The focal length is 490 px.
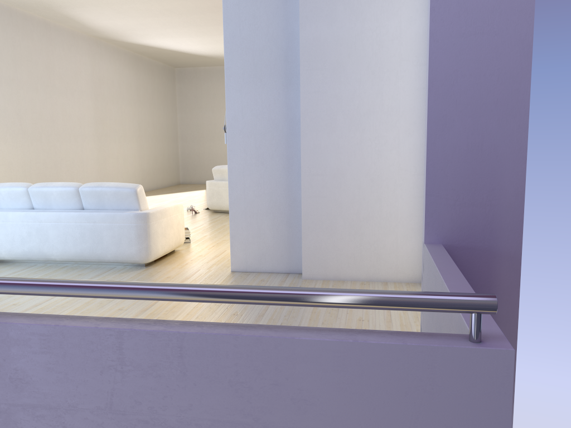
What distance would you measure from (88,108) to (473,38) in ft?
32.9

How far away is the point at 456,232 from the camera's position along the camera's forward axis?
2149 millimetres

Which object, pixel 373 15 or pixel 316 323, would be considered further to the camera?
pixel 373 15

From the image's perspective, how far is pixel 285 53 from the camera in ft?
14.5

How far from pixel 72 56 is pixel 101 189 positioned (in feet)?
20.8

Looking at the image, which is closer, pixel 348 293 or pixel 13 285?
pixel 348 293

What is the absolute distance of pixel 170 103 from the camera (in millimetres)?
14920

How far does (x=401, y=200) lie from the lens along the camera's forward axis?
4235 millimetres

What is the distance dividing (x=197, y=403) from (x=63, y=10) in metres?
9.17

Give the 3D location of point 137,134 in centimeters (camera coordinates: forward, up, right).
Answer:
(1281, 207, -384)

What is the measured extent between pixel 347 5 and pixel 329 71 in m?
0.55

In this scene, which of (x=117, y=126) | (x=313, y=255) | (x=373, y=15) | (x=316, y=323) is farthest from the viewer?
(x=117, y=126)

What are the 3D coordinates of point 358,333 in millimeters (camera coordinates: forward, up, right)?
(1165, -282, 173)

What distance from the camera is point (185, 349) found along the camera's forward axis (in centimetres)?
120

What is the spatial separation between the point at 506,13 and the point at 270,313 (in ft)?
7.98

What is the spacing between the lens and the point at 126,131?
1223 centimetres

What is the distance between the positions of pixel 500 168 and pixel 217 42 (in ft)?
34.4

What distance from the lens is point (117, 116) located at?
1182 centimetres

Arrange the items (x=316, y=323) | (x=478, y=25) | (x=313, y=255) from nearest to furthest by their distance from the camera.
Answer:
(x=478, y=25), (x=316, y=323), (x=313, y=255)

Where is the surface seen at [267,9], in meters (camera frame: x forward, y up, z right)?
(4.39, 1.82, -0.16)

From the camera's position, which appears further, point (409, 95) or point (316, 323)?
point (409, 95)

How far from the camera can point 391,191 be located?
4.24m

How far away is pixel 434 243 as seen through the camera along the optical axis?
2.17m
